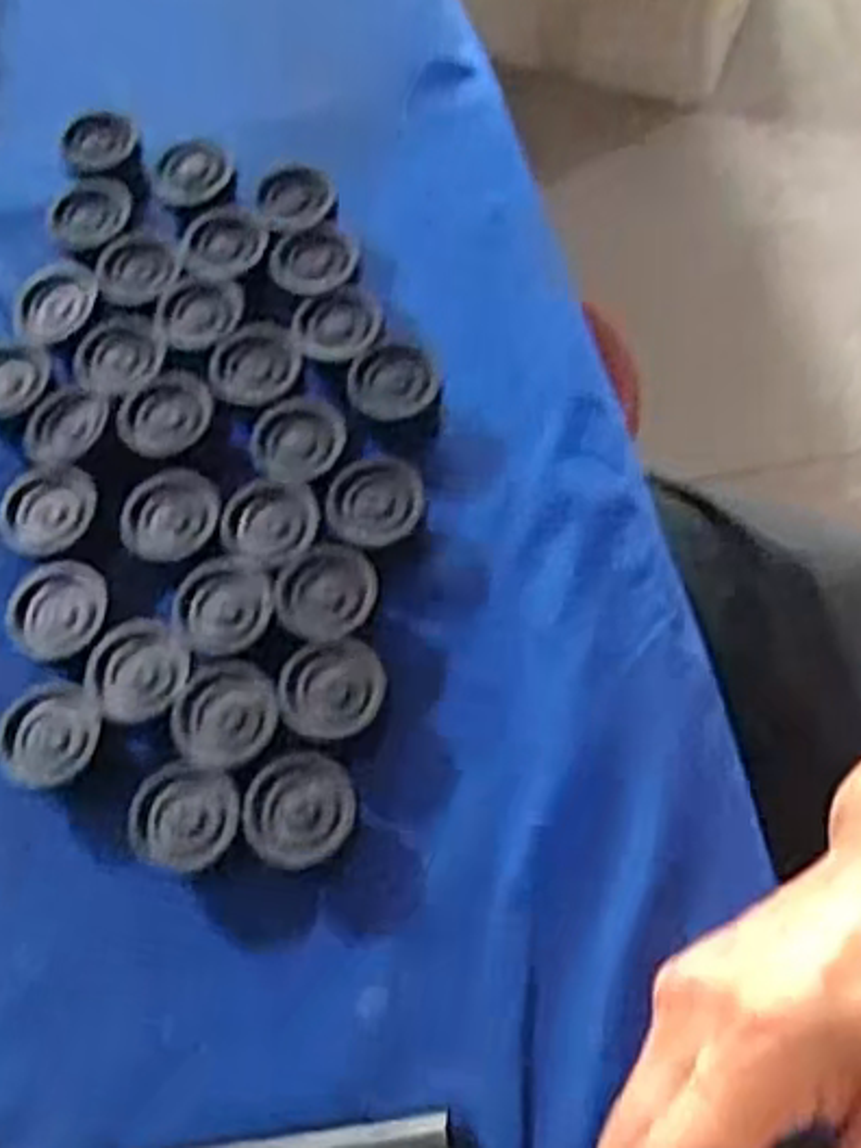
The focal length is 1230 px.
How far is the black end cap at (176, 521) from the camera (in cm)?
44.9
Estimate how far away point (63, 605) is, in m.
0.432
